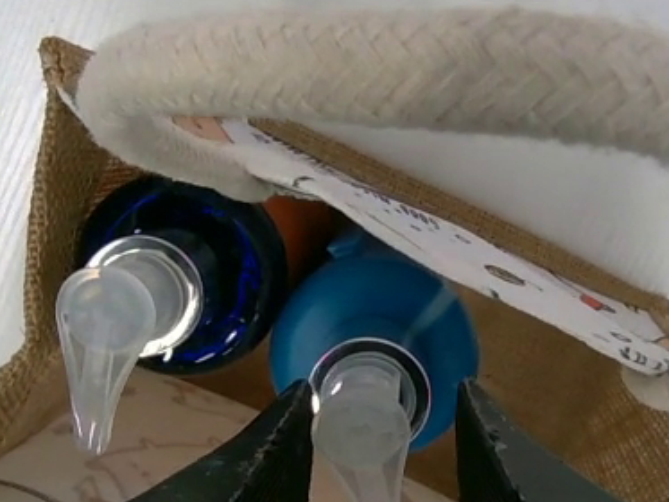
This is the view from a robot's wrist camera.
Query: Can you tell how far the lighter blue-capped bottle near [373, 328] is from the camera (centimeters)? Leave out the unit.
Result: 16.3
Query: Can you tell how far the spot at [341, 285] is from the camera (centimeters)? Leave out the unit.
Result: 17.2
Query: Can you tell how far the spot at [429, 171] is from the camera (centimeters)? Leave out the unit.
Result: 30.8
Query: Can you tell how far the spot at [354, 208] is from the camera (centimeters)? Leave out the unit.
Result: 15.9
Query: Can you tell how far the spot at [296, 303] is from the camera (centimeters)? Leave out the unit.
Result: 17.8
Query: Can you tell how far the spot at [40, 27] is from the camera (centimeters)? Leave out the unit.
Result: 32.0
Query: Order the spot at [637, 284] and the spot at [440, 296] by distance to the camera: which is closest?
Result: spot at [440, 296]
